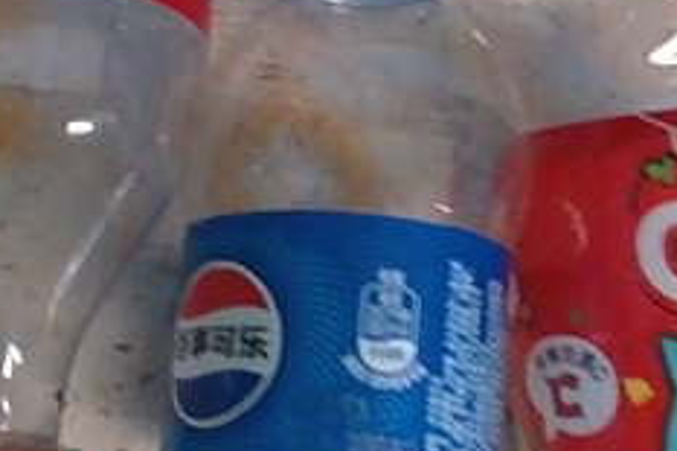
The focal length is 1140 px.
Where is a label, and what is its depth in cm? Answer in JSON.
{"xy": [344, 338], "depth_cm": 17.0}
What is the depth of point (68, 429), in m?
0.209
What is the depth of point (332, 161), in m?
0.183
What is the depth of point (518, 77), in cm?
24.7
